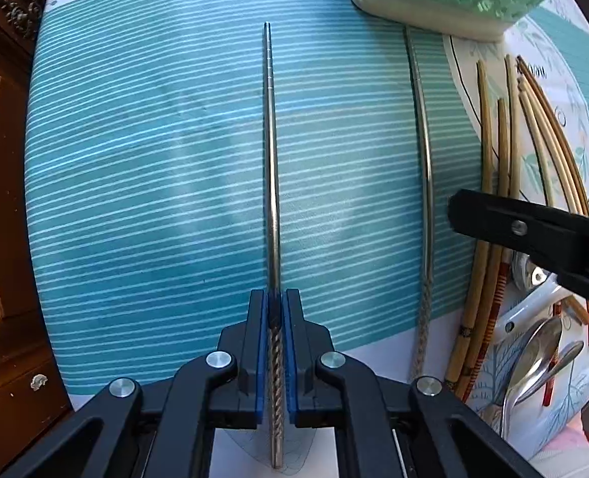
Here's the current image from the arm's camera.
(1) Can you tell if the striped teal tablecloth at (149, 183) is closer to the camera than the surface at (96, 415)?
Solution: No.
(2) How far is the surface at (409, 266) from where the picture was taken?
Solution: Estimated at 14.0 centimeters.
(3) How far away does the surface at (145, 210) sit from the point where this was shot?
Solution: I'd estimate 12.1 centimeters.
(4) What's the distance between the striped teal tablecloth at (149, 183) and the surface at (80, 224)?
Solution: 3.9 centimeters or so.
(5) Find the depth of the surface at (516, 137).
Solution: Around 15.2 centimeters.
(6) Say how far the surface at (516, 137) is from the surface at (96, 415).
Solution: My estimate is 23.5 centimeters.
